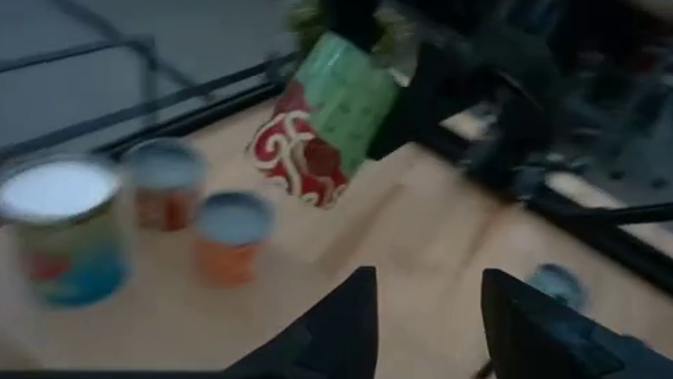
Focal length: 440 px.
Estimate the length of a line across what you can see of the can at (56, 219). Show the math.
Real span ≈ 10.7 cm
Opposite edges: (51, 157), (63, 304)
Apparent span = √((63 − 51)² + (304 − 157)²) = 147 px
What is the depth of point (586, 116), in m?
2.958
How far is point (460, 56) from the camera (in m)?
0.211
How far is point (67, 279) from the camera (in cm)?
30.6
